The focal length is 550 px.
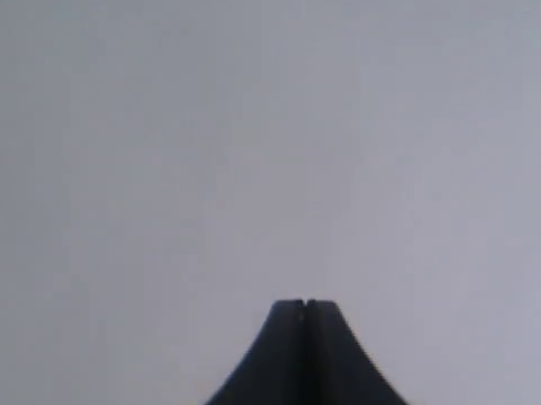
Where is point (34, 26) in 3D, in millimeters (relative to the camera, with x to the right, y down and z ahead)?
(-152, -114, 372)

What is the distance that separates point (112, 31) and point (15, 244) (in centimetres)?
15.4

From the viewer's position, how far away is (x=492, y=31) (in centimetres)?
35.2

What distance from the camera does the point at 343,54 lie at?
35.9 centimetres

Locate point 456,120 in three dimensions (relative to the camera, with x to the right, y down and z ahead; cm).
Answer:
(12.2, -5.4, 35.6)

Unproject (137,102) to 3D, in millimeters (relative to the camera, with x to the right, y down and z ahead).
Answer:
(-87, -66, 370)

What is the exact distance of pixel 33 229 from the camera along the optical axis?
1.243 feet

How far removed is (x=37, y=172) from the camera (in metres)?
0.377

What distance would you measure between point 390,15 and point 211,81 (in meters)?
0.124

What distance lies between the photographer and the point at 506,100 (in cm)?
35.3

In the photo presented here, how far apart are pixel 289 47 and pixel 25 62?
0.172 metres

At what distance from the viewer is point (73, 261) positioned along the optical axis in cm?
37.8

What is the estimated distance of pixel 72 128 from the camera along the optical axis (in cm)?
37.4

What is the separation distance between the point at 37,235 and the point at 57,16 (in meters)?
0.143

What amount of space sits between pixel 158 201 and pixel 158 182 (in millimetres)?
13

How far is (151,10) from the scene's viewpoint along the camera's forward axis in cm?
36.6

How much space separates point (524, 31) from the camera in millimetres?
351

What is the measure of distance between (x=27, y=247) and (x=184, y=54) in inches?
6.44
